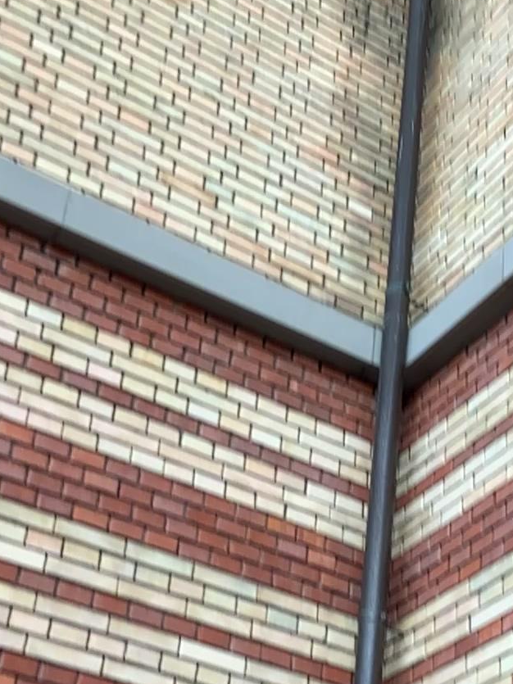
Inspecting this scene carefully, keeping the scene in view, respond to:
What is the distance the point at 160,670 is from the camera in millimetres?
4184

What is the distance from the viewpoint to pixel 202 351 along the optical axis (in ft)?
16.1

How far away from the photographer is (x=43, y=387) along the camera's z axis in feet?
14.7

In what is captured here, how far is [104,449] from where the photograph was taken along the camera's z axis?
448cm

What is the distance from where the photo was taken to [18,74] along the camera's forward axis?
16.9 ft

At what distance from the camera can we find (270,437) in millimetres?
4858

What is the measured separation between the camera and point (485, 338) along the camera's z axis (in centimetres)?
489

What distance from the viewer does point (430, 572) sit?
4.58 metres

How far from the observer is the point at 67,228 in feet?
15.8
